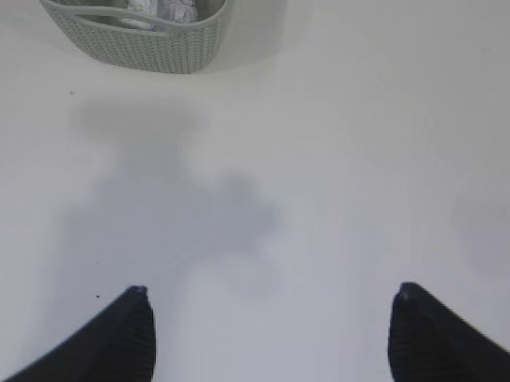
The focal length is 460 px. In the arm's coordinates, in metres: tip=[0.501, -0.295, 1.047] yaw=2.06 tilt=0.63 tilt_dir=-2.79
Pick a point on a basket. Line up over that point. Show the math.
Basket: at (177, 47)
Spot straight below the gripper: (234, 293)
Offset right in the image ≈ -0.048 m
Offset up in the image ≈ 0.193 m
Image right, in the arm's axes = (cos(yaw), sin(yaw)) = (cos(2.06), sin(2.06)) = (-0.470, 0.883)
Image up, in the arm's axes = (-sin(yaw), cos(yaw)) = (-0.883, -0.470)
Move = offset right × image right + offset up × image up = -0.048 × (-0.470, 0.883) + 0.193 × (-0.883, -0.470) = (-0.148, -0.133) m
Goal = tip + move = (0.501, -0.295) + (-0.148, -0.133) = (0.353, -0.428) m
Distance to move = √((-0.148)² + (-0.133)²) = 0.199 m
Lined up before the move (within 0.02 m)? 0.199 ≥ 0.02, so no
